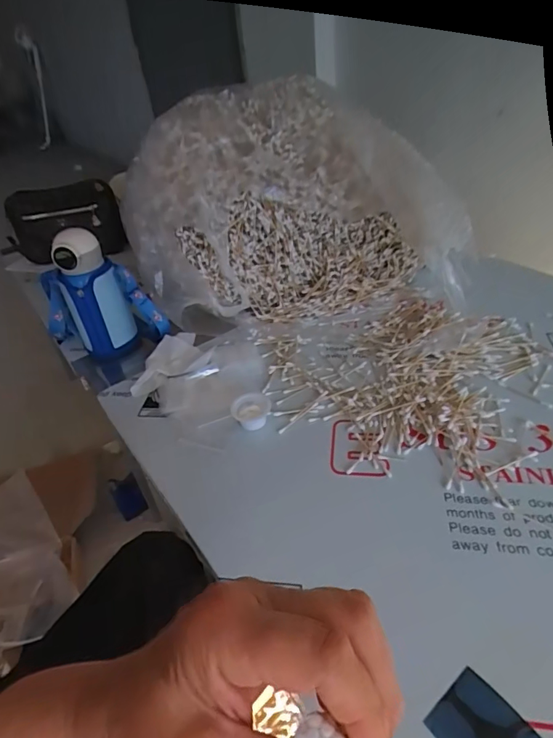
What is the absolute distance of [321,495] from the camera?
525 millimetres

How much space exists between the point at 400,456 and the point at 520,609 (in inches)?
7.59

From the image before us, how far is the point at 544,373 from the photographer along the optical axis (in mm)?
630

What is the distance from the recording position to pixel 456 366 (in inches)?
25.71

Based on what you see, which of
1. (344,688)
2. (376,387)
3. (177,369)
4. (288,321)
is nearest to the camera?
(344,688)

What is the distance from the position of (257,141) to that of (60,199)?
20.22 inches

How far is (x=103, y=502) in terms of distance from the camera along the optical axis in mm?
994

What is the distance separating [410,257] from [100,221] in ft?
2.443

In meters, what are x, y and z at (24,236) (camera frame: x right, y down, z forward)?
(-0.626, -0.329, 1.125)

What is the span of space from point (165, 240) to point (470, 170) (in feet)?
3.319

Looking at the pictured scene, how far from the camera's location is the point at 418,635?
1.299ft

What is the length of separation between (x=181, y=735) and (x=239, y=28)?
89.12 inches

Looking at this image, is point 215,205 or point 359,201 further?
point 359,201

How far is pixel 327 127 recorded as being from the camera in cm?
79.6

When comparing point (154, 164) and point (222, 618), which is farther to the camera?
point (154, 164)

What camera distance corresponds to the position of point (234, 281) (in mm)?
777

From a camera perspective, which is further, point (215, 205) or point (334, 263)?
point (334, 263)

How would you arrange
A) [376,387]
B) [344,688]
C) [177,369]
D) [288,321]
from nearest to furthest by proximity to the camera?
[344,688]
[376,387]
[177,369]
[288,321]

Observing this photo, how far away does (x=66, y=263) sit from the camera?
72.9cm

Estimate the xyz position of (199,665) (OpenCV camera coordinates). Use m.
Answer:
(-0.027, 0.102, 0.156)

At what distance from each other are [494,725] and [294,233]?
27.97 inches

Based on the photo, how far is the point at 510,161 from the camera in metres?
1.343

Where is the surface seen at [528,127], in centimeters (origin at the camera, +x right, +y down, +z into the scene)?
(70.6, -67.7, 126.8)
